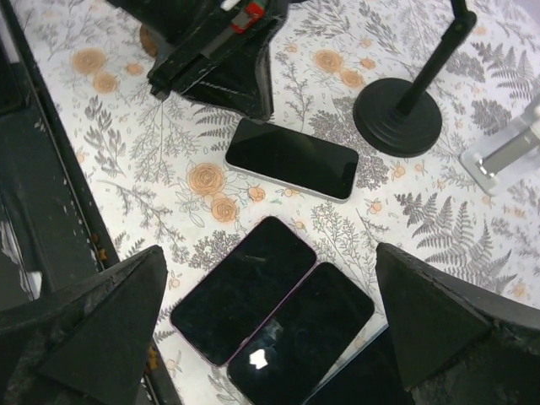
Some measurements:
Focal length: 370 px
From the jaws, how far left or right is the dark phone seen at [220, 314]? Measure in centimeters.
left: 4.8 cm
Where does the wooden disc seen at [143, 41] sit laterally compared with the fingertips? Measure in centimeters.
left: 16.2 cm
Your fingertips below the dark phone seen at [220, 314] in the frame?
no
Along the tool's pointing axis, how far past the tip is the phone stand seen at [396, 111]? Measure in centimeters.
29.3 cm
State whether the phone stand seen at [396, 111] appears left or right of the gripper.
right
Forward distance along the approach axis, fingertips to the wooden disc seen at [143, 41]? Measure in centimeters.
37.1 cm
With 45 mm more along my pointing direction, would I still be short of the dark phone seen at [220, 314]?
yes
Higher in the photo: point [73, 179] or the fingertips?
point [73, 179]
